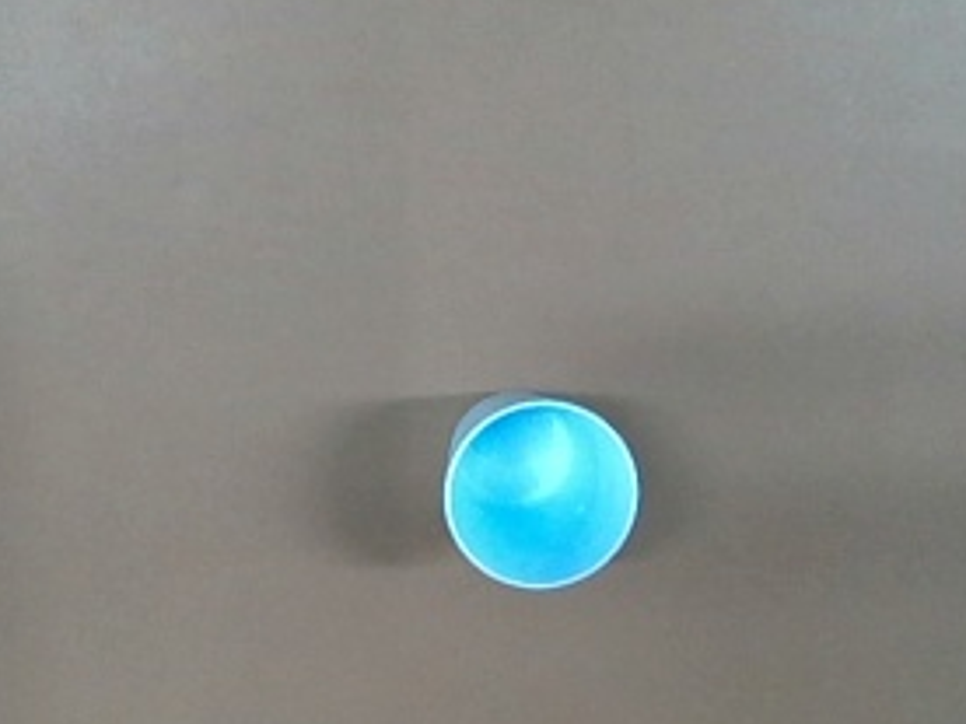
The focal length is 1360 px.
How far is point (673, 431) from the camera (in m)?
0.622
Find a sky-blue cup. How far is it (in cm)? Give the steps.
Location: (544, 484)
Endpoints: (519, 587), (561, 399)
Apparent size = sqrt((561 - 519)**2 + (587 - 399)**2) = 193 px
Physical size ~ 8.5 cm
Depth = focal length * physical size / apparent size = 1360 * 8.5 / 193 = 59.9 cm
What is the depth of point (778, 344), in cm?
61.6
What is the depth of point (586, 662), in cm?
63.8
